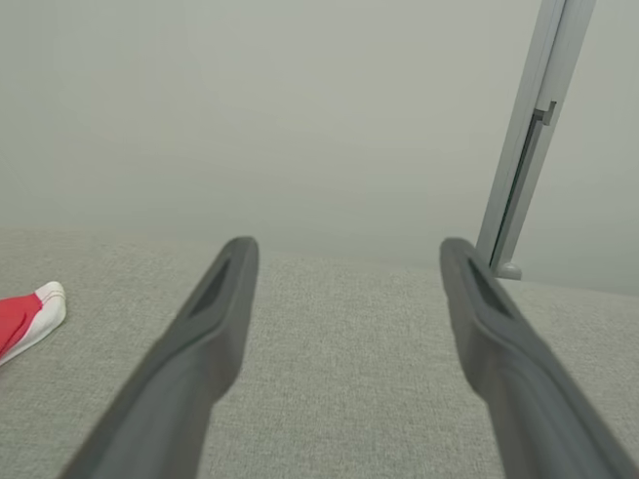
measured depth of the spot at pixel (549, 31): 23.4 inches.
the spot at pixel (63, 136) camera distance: 28.2 inches.
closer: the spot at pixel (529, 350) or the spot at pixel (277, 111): The spot at pixel (529, 350).
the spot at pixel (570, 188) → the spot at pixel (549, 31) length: 9.1 inches.
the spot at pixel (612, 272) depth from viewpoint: 28.9 inches.
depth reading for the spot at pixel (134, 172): 28.8 inches.
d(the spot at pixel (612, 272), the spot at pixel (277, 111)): 23.1 inches.
